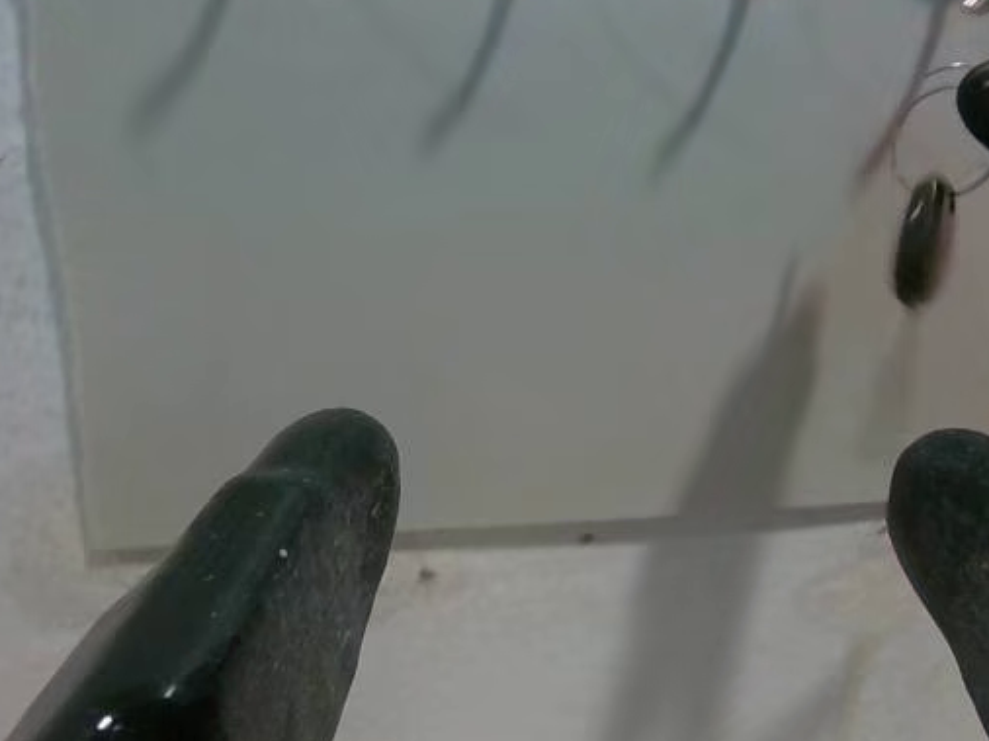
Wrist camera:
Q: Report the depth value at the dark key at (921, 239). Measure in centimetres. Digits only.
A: 25.2
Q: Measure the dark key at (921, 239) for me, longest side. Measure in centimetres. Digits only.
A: 4.1
